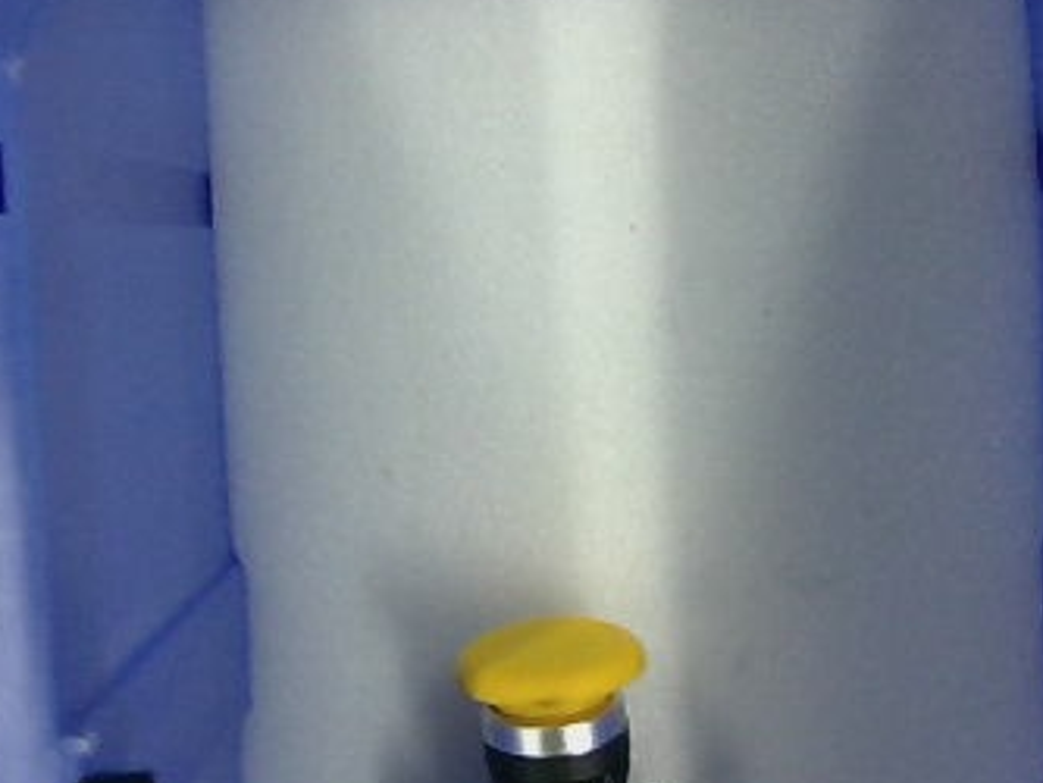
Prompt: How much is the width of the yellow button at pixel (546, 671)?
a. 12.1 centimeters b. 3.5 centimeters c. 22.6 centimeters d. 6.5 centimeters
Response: b.

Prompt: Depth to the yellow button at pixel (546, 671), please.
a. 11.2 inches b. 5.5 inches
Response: a.

